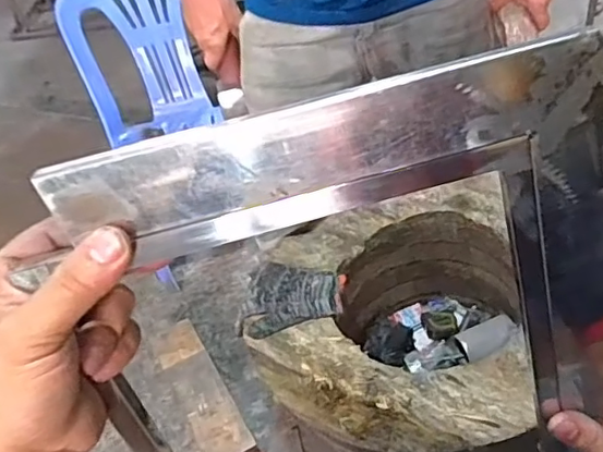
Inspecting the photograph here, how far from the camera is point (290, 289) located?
97.0 centimetres

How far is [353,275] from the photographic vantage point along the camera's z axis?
1067 millimetres

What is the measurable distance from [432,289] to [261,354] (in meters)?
0.415

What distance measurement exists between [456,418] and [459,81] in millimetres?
579

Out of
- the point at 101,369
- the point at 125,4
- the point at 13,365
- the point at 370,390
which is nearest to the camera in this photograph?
the point at 13,365

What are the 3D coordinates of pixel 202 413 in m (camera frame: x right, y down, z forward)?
(-0.179, 0.360, 1.205)

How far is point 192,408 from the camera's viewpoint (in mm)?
1218

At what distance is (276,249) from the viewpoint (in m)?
1.073

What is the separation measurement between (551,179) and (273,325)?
0.664 m

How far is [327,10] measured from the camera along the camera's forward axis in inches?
34.71

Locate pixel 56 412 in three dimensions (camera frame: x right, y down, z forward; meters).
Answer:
(-0.110, 0.088, 0.305)

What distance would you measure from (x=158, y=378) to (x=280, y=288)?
52.9 cm

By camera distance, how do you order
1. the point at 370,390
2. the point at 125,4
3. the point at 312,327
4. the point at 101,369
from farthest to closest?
1. the point at 125,4
2. the point at 312,327
3. the point at 370,390
4. the point at 101,369

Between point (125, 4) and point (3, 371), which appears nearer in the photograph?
point (3, 371)

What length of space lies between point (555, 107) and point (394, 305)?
92.0cm

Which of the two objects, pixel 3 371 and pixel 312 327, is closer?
pixel 3 371

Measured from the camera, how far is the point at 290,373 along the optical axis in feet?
2.785

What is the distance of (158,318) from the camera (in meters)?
1.533

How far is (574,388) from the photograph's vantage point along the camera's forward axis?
37.1 centimetres

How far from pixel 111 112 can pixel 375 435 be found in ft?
3.347

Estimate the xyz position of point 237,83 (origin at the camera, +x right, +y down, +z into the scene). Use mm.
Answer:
(-90, -218, 1032)

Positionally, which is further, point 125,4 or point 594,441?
point 125,4

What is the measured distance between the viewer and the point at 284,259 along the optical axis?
3.410 ft
